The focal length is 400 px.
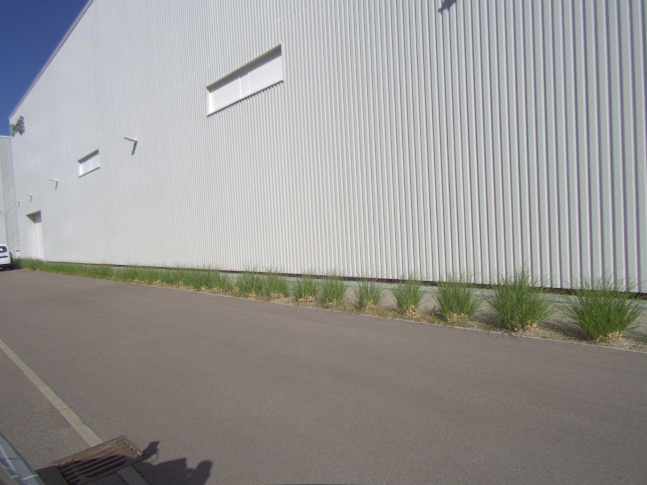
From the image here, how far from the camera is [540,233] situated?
7.06 metres

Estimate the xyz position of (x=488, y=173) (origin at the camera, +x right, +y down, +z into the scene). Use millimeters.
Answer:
(3068, -1242, 7545)

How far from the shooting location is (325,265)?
35.0 ft

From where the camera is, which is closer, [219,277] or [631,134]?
[631,134]

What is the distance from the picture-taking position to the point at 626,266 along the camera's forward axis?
20.5 feet

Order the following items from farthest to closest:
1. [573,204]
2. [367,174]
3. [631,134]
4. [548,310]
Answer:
[367,174] > [573,204] > [631,134] > [548,310]

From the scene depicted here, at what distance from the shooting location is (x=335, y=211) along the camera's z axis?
1034cm

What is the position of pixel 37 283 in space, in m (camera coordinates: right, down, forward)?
(-12.30, 1.73, 17.12)

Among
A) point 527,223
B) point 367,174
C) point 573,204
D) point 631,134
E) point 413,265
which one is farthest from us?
point 367,174

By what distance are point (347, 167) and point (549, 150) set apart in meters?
4.44

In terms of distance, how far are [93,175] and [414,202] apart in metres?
21.7

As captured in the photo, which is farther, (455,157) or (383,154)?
(383,154)

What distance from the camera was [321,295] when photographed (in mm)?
7964

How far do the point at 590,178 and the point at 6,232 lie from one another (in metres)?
58.4

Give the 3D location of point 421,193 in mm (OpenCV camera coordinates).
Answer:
(2084, -1012, 8580)

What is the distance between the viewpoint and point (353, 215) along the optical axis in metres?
9.96

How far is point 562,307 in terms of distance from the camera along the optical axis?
190 inches

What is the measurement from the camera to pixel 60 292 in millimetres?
13136

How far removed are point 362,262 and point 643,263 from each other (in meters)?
5.34

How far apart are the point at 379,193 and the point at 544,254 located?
3.65 metres

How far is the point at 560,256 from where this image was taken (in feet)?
22.5

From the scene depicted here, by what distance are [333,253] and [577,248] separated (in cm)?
541

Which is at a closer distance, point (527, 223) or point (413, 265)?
point (527, 223)
